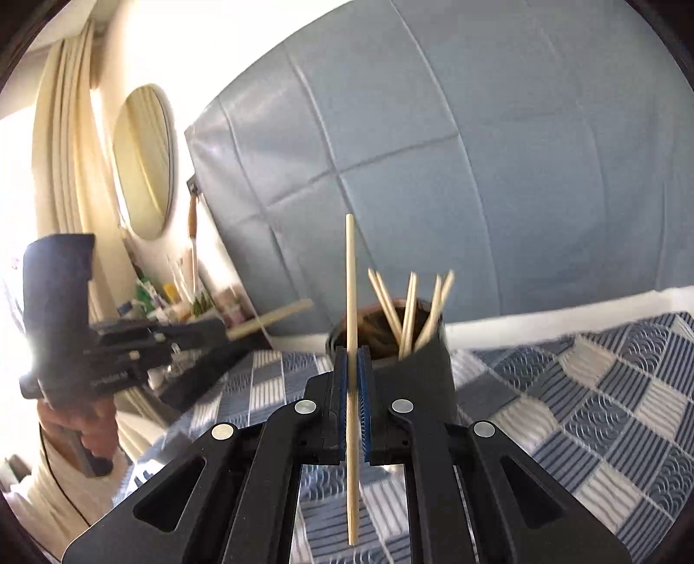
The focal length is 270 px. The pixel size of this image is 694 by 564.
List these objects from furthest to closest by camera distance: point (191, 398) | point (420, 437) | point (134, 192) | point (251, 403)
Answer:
point (134, 192) → point (191, 398) → point (251, 403) → point (420, 437)

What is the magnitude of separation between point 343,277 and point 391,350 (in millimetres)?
256

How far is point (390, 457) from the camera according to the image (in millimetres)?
66

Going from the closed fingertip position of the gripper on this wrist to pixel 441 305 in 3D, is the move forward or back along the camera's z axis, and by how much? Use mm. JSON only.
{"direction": "forward", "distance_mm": 71}

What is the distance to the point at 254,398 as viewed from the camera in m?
0.458

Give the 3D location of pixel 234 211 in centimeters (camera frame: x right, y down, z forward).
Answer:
(-25.6, -17.6, 56.0)

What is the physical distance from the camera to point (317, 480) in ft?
0.846

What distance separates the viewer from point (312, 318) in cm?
60.2

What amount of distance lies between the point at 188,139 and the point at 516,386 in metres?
0.848

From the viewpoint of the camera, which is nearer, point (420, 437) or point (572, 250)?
point (420, 437)

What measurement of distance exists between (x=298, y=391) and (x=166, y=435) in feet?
1.029

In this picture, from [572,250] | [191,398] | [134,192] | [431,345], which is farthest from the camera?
[134,192]

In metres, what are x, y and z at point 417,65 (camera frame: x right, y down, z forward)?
(0.103, -0.322, 0.275)

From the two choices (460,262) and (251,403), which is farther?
(251,403)

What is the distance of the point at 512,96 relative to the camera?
0.239m

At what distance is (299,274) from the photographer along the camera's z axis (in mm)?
556

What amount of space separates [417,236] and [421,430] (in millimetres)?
369

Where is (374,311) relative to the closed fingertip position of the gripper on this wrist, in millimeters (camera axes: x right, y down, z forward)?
(28, -13, 143)

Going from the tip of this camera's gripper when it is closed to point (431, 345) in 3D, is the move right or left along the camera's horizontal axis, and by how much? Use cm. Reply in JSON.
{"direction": "right", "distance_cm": 6.3}

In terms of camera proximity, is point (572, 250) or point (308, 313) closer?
point (572, 250)

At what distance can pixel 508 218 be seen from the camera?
32.6cm

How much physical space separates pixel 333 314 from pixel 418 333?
333 millimetres

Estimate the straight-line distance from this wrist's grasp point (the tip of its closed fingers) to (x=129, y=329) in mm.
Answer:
173

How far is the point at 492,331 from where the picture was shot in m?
0.397

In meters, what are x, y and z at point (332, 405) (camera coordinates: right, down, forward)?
(-0.004, 0.038, 0.080)

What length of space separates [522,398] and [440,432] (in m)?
0.280

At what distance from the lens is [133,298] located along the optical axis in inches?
33.49
